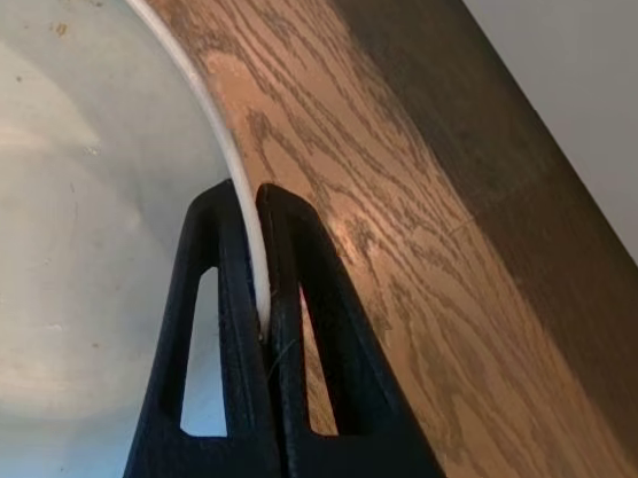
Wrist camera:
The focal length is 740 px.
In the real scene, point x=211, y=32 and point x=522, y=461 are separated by 18.3 inches, point to point.
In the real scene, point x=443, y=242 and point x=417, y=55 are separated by 6.6 inches, point to point.
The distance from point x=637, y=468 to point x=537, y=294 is 7.0 inches.
